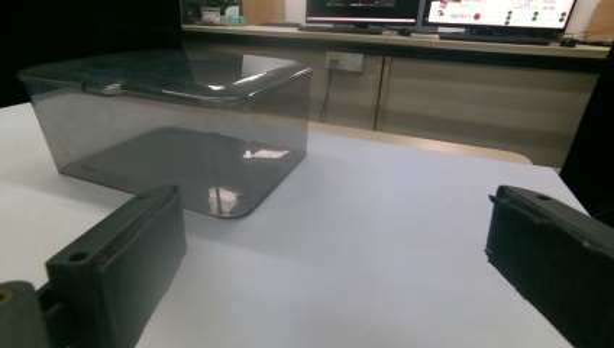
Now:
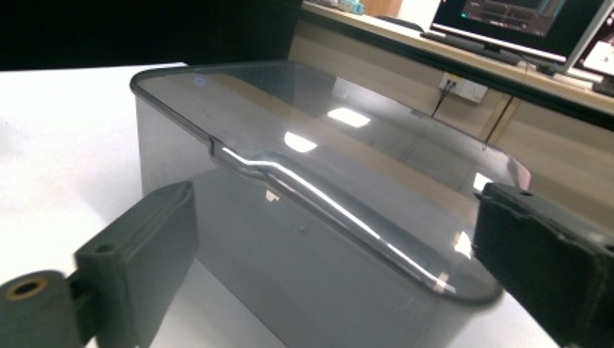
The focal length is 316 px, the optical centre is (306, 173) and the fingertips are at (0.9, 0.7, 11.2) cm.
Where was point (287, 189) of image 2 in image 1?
[135, 93]
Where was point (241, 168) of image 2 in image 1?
[106, 94]
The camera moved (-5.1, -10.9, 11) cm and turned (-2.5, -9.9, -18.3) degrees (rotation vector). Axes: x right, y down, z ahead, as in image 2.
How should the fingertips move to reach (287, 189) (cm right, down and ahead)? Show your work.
Same point in image 1: (135, 93)
Lens distortion: small
Without the rotation = (135, 93) rotated by (2.5, 9.9, 18.3) degrees = (231, 45)
Parallax in y = 45 − 189 = -144 px
Pixels from centre = 45 − 173 = -128 px
Depth = (focal length × move down − pixels from centre × move ahead) / parallax = (316 × (-10.9) − (-128) × 11) / (-144) = (-3444.4 − (-1408)) / (-144) = -2036.4 / (-144) = 14.1 cm
Right of the camera = (x − centre x) × depth / focal length = (287 − 306) × 14.1 / 316 = -0.8 cm
Down from the camera = (y − centre y) × depth / focal length = (189 − 173) × 14.1 / 316 = 0.7 cm
Offset = (right, down, depth) − fingertips = (-0.8, 0.7, 14.1) − (0.9, 0.7, 11.2) = (-1.7, 0.0, 2.9) cm
Between the fingers? no
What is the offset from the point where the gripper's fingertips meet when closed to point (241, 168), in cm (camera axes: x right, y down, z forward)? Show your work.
Same point in image 1: (106, 94)
Lens distortion: small
Without the rotation = (106, 94) rotated by (2.5, 9.9, 18.3) degrees = (206, 39)
Parallax in y = 39 − 168 = -129 px
Pixels from centre = 39 − 173 = -134 px
Depth = (focal length × move down − pixels from centre × move ahead) / parallax = (316 × (-10.9) − (-134) × 11) / (-129) = (-3444.4 − (-1474)) / (-129) = -1970.4 / (-129) = 15.3 cm
Right of the camera = (x − centre x) × depth / focal length = (241 − 306) × 15.3 / 316 = -3.1 cm
Down from the camera = (y − centre y) × depth / focal length = (168 − 173) × 15.3 / 316 = -0.2 cm
Offset = (right, down, depth) − fingertips = (-3.1, -0.2, 15.3) − (0.9, 0.7, 11.2) = (-4.0, -0.9, 4.1) cm
Between the fingers? no
